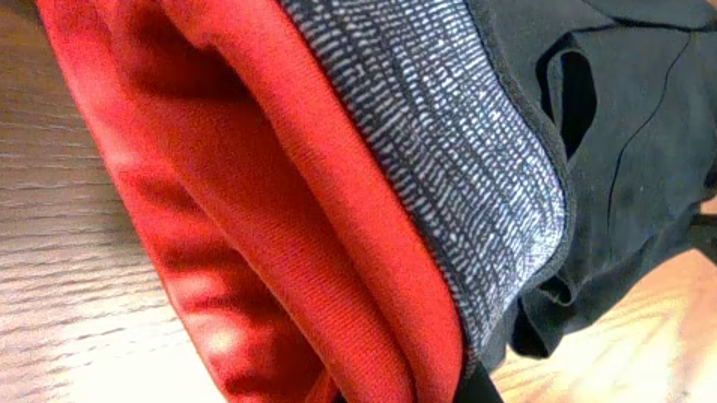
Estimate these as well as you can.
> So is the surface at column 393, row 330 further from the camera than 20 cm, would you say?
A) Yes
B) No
B) No
